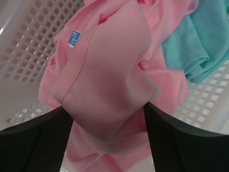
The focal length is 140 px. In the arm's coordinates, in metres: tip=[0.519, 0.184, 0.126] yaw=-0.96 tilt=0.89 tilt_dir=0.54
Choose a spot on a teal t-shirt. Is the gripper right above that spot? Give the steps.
Teal t-shirt: at (200, 46)
Going straight down, the gripper lands at: (108, 103)
Gap right in the picture ≈ 0.126 m
Gap up in the picture ≈ 0.073 m
Picture right, in the arm's axes = (cos(yaw), sin(yaw)) = (cos(-0.96), sin(-0.96)) = (0.574, -0.819)
Picture up, in the arm's axes = (-sin(yaw), cos(yaw)) = (0.819, 0.574)
Move = gap right · picture right + gap up · picture up = 0.126 · (0.574, -0.819) + 0.073 · (0.819, 0.574) = (0.132, -0.061) m
Goal = tip + move = (0.519, 0.184) + (0.132, -0.061) = (0.651, 0.123) m
Distance to move = √(0.132² + (-0.061)²) = 0.145 m
Lined up (within 0.02 m)? 0.145 ≥ 0.02, so no
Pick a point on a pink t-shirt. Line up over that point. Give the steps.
Pink t-shirt: at (107, 71)
Going straight down, the gripper lands at: (108, 103)
Gap right in the picture ≈ -0.003 m
Gap up in the picture ≈ 0.029 m
Picture right, in the arm's axes = (cos(yaw), sin(yaw)) = (cos(-0.96), sin(-0.96)) = (0.574, -0.819)
Picture up, in the arm's axes = (-sin(yaw), cos(yaw)) = (0.819, 0.574)
Move = gap right · picture right + gap up · picture up = -0.003 · (0.574, -0.819) + 0.029 · (0.819, 0.574) = (0.022, 0.019) m
Goal = tip + move = (0.519, 0.184) + (0.022, 0.019) = (0.541, 0.203) m
Distance to move = √(0.022² + 0.019²) = 0.029 m
Already lined up (within 0.02 m)? 0.029 ≥ 0.02, so no
